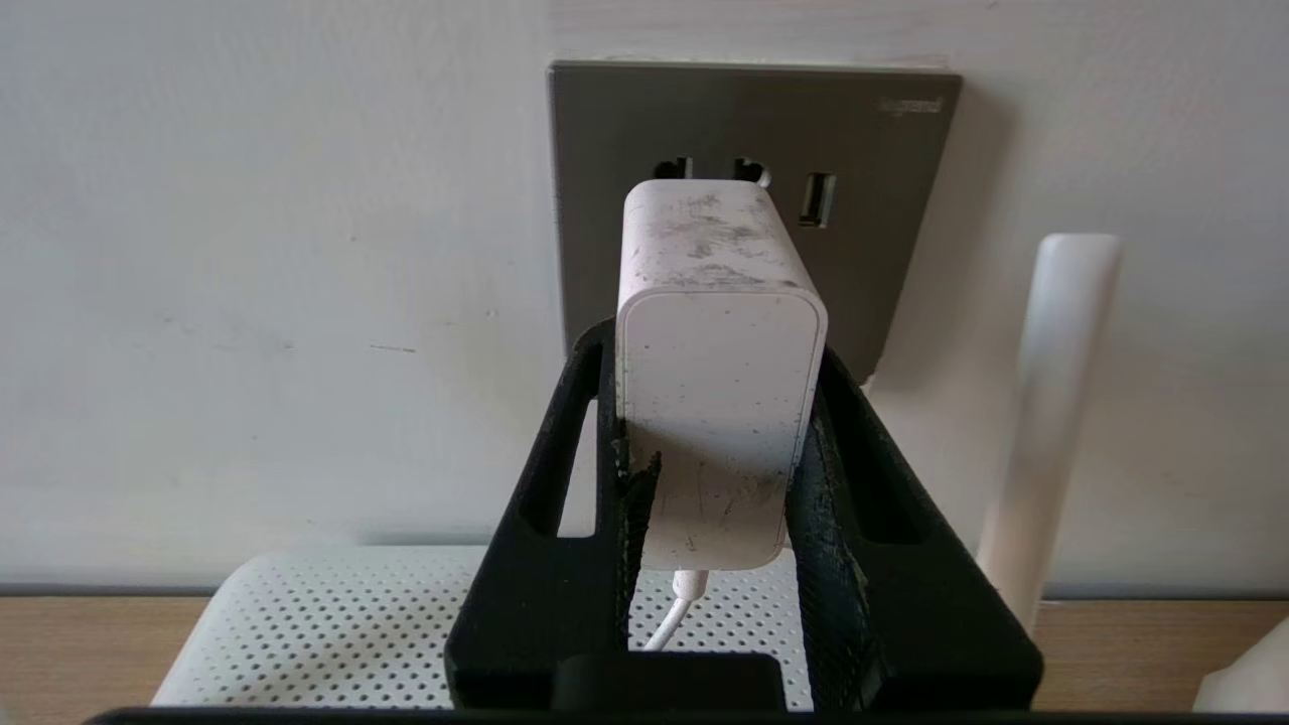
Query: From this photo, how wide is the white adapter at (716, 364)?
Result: 3.0 centimeters
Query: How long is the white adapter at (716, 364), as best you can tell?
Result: 7.1 centimeters
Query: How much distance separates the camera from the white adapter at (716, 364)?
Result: 9.5 centimeters
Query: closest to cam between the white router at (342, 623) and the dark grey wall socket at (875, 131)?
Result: the dark grey wall socket
